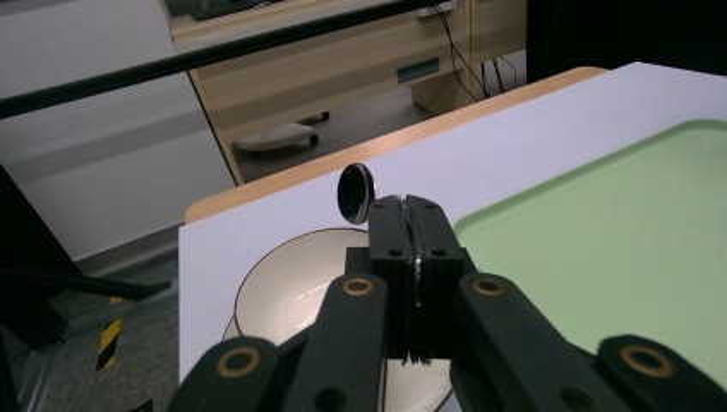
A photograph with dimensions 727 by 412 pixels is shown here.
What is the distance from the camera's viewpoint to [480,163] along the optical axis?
0.47m

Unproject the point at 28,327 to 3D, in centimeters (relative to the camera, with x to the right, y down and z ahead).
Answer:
(-98.8, 35.5, 108.8)

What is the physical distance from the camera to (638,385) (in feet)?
0.17

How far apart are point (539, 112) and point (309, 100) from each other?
1.10 metres

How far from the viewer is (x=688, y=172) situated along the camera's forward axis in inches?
15.08

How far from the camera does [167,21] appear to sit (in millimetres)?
1169

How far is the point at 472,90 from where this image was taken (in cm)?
172.7

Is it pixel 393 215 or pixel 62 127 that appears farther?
pixel 62 127

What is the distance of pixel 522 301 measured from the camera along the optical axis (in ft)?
0.22

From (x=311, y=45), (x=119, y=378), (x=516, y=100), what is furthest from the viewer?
(x=311, y=45)

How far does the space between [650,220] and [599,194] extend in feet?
0.17

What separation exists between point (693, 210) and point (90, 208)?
1.58 metres

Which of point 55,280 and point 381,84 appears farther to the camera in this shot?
point 381,84

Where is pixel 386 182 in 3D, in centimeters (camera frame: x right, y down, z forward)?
(2.8, -2.9, 46.4)

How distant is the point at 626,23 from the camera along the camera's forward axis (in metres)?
1.13

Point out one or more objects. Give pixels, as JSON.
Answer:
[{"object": "shiny steel spoon", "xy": [355, 193]}]

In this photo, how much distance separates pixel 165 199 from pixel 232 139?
0.33 metres

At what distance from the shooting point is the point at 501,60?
5.934ft
